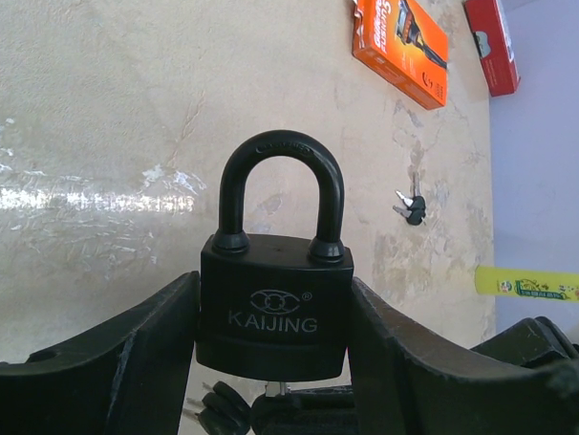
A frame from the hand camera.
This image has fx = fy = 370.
(1) By how much does the camera's distance to pixel (319, 55) exceed its distance to pixel (147, 324)?
1. 134 mm
2. 265 mm
Solution: 2.
(2) Would you say pixel (282, 342) sits under 70 mm away from the camera?
1. No
2. Yes
Solution: 1.
(3) Is pixel (43, 189) in excess of 300 mm from the lens?
1. Yes
2. No
Solution: 2.
